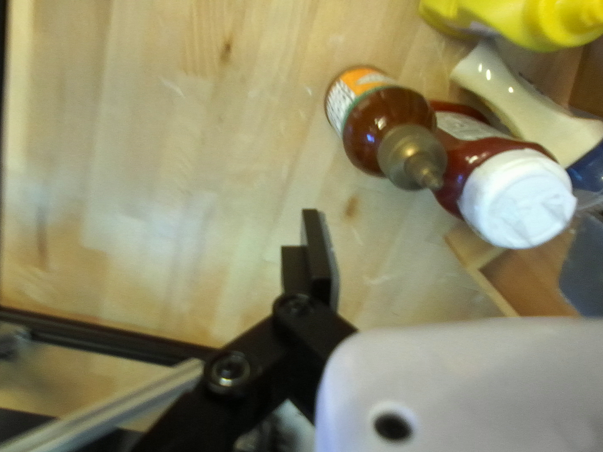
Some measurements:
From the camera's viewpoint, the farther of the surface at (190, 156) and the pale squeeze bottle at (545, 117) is the surface at (190, 156).
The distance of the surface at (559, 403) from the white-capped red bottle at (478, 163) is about 21 centimetres.
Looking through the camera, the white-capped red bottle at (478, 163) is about 26 centimetres away.
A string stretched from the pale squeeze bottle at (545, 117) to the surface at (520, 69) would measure 8 centimetres.
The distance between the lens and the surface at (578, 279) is 15 centimetres.
